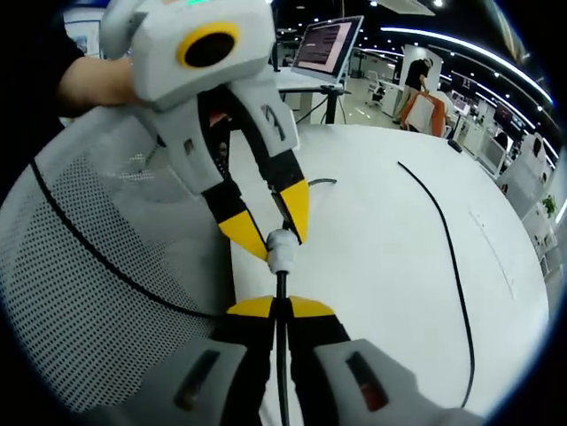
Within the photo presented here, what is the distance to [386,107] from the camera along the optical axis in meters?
3.197

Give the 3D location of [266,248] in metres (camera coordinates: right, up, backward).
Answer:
(-0.013, -0.024, -0.134)

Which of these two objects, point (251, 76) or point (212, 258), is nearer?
point (251, 76)

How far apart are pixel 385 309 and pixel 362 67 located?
6.067 meters

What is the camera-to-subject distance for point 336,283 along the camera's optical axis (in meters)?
0.218

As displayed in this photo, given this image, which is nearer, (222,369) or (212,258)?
(222,369)

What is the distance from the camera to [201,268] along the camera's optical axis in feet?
0.740

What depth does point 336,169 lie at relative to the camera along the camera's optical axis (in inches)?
14.95

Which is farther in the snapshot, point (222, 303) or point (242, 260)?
point (242, 260)

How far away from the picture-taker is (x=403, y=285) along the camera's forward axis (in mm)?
210

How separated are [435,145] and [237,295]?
924 mm

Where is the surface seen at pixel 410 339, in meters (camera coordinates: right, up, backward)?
(0.160, -0.158, -0.157)

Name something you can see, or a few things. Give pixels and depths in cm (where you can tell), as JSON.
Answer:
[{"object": "laptop", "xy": [327, 45]}, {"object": "black cable", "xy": [282, 287]}, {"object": "gland", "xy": [281, 249], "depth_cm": 12.7}]

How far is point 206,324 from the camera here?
7.19 inches

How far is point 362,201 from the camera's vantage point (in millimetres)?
318

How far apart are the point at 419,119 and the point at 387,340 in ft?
9.639

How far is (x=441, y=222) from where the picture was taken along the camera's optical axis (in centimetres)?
28.8

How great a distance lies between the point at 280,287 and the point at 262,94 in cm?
12.3
